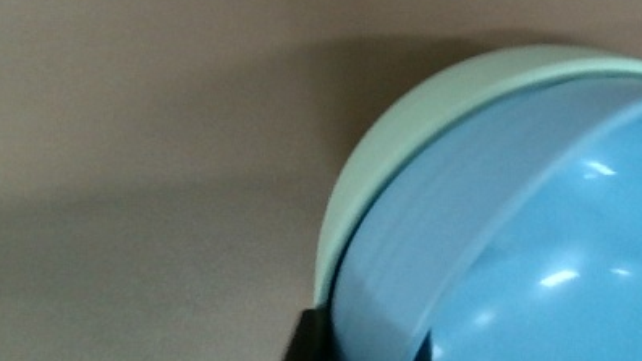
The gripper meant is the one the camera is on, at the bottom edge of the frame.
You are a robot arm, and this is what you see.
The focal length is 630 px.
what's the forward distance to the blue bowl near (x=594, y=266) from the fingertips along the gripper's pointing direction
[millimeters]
about 49 mm
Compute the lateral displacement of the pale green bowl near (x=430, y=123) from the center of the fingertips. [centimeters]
right: 1.7 cm
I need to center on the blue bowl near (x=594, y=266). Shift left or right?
right
